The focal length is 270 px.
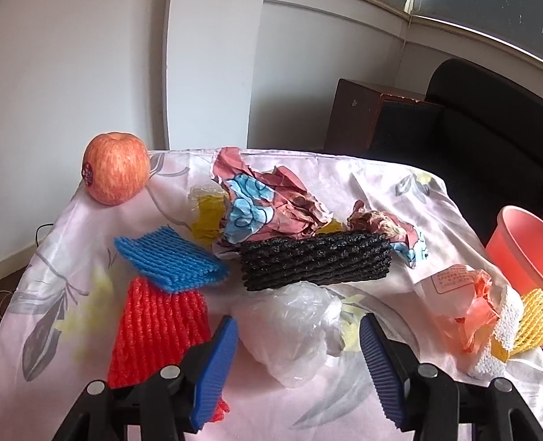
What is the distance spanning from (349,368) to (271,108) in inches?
45.51

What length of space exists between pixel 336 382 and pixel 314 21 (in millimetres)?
1258

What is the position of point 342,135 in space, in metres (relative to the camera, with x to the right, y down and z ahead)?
(0.231, -0.288, 0.849)

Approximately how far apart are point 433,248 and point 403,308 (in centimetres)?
10.0

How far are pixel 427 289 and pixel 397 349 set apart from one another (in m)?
0.128

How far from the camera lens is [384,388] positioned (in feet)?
0.235

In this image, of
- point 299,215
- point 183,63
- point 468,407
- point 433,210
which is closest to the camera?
point 468,407

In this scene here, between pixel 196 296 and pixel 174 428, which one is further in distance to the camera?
pixel 196 296

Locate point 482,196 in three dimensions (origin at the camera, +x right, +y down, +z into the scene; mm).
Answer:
(672, -99, 669)

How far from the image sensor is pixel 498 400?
0.138ft

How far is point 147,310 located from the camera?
0.143 meters

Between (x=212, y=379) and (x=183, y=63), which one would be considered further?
(x=183, y=63)

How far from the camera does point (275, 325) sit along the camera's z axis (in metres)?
0.124

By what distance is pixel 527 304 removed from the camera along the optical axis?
16.1 cm

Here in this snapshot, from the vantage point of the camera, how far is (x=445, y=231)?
27.0cm

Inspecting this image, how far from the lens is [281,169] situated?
0.184m

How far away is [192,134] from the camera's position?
79.4cm

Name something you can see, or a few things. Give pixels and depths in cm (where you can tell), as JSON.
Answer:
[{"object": "apple", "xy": [115, 168], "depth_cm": 23.6}, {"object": "pink flowered cloth", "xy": [302, 436], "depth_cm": 11.5}, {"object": "black foam net", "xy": [315, 258]}, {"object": "crumpled white plastic bag", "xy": [289, 332], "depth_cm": 12.1}]
